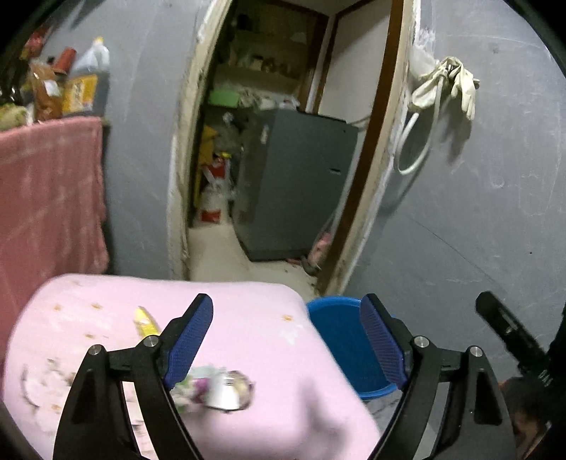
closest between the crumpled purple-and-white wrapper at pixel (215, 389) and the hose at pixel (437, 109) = The crumpled purple-and-white wrapper.
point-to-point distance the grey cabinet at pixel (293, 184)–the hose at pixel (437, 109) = 760 millimetres.
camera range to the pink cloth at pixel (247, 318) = 273 millimetres.
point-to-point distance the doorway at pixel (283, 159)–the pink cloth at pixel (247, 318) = 861 millimetres.
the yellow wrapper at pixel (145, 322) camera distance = 184 millimetres.
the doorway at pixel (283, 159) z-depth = 985 millimetres.
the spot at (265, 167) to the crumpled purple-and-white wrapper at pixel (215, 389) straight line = 942 millimetres.
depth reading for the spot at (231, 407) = 152 millimetres.
